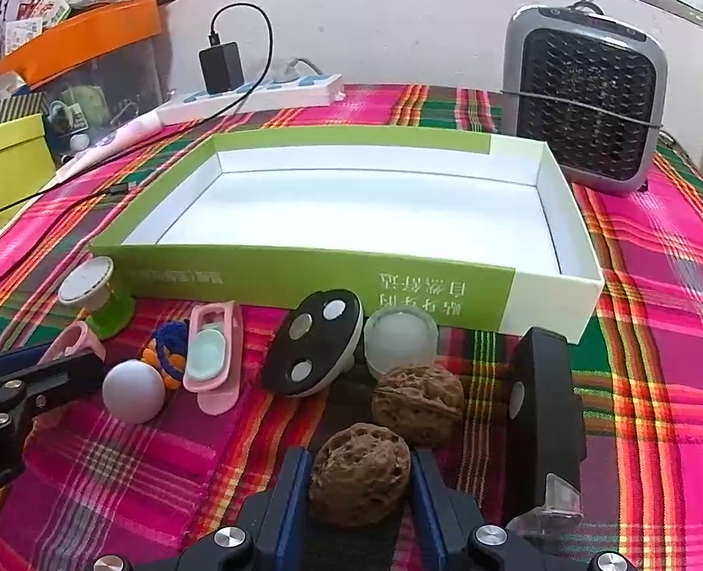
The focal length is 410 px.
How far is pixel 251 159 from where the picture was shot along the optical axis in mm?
298

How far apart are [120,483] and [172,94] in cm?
72.6

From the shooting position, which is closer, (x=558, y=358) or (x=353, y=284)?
(x=558, y=358)

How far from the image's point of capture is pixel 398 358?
139 mm

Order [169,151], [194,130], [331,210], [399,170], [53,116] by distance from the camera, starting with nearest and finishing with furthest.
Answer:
[331,210] → [399,170] → [169,151] → [194,130] → [53,116]

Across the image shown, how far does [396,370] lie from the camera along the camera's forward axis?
12.9 centimetres

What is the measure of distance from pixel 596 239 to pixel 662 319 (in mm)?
68

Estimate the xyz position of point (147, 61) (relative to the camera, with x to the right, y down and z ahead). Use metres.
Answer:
(-0.338, -0.398, 0.555)

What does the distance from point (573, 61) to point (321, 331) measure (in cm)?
23.9

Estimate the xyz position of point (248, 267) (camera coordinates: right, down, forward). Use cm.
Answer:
(-4.3, -0.8, 16.9)

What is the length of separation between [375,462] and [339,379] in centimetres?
5.7

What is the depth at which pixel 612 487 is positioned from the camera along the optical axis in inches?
4.21

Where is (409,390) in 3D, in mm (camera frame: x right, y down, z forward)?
(18, 32, 121)

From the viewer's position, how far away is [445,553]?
0.07m

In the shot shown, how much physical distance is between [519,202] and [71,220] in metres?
0.36

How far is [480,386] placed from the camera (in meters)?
0.14

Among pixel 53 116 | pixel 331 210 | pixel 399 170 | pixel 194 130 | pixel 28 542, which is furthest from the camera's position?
pixel 53 116

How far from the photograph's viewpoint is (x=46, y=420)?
5.45 inches

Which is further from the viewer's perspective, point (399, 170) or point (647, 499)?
point (399, 170)

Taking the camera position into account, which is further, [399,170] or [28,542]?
[399,170]

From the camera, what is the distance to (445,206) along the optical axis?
0.788 ft

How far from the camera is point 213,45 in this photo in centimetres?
45.1

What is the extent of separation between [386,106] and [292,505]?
1.408ft
